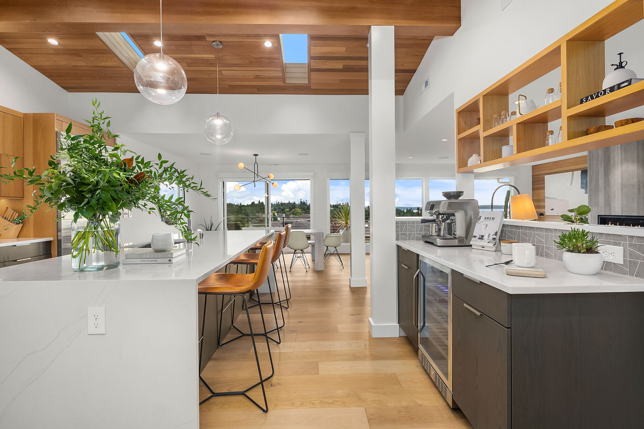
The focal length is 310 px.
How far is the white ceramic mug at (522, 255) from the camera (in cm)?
145.8
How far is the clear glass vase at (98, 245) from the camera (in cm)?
145.3
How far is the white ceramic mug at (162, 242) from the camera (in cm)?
168.3
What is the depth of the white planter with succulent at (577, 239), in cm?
131.1
